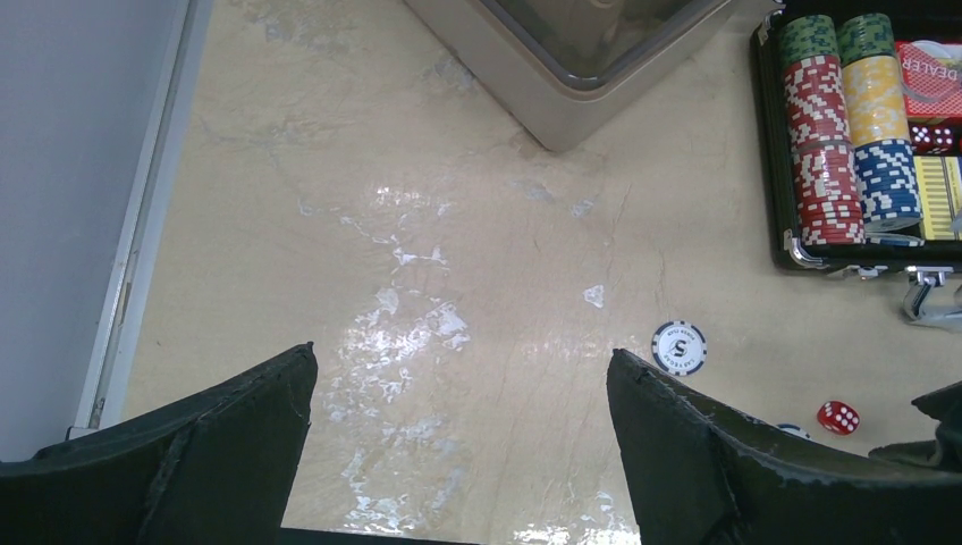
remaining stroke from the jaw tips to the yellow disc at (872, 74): 0.27 m
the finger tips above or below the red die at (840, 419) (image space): above
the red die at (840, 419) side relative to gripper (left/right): right
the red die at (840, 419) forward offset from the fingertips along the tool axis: 0.07 m
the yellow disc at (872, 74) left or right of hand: right
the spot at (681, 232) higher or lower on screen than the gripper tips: higher
